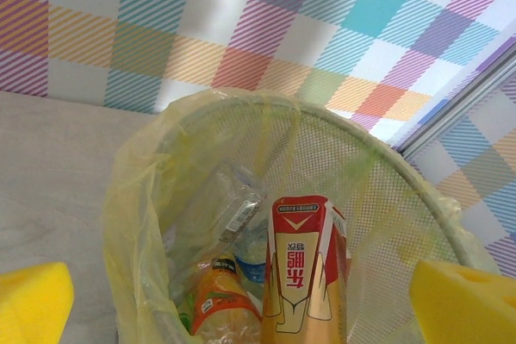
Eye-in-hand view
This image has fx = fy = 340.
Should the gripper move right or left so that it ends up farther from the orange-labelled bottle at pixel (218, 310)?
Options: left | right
right
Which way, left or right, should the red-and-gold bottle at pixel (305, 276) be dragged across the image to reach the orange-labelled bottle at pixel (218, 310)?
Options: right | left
left
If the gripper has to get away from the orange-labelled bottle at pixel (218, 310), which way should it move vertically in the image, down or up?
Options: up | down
up
